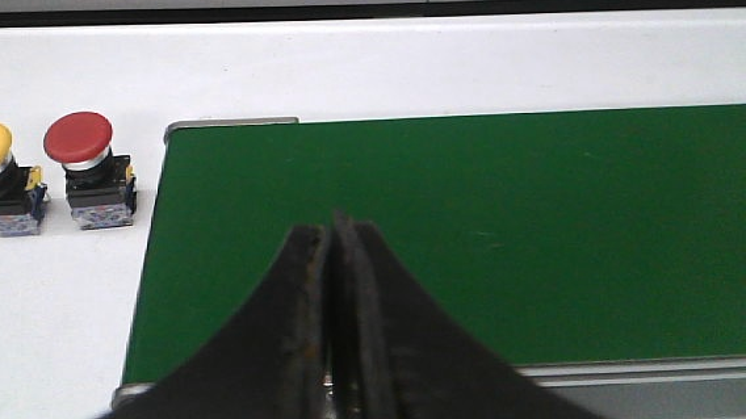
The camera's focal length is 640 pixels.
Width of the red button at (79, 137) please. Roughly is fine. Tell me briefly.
Just about 4 cm.
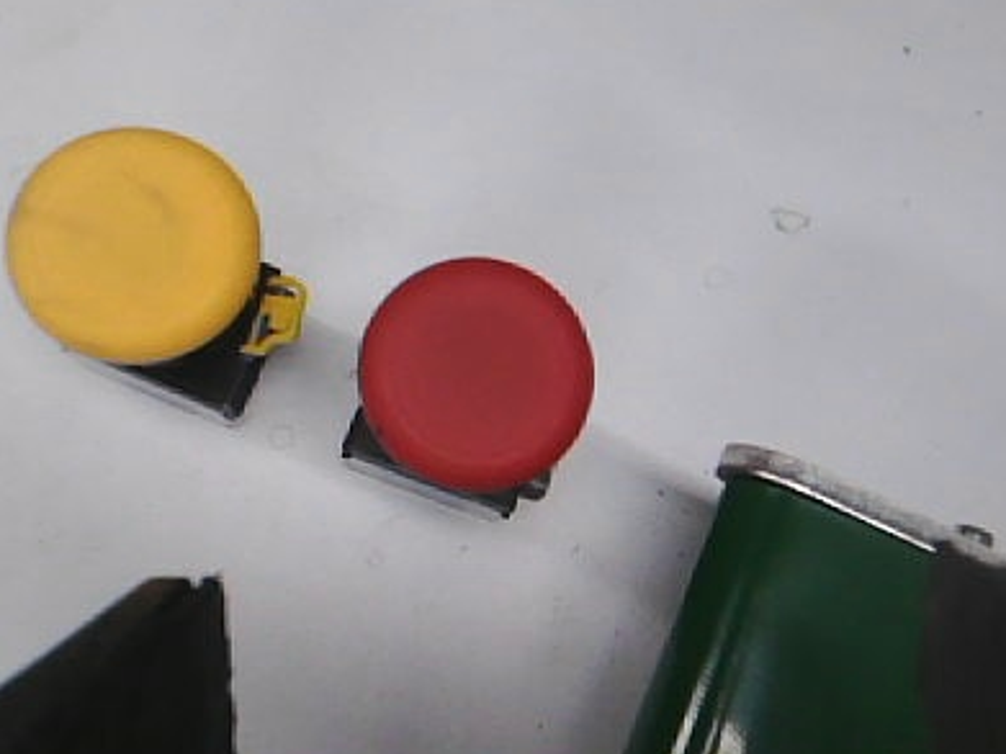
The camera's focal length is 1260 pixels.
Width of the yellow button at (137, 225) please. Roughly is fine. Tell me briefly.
Just about 4 cm.
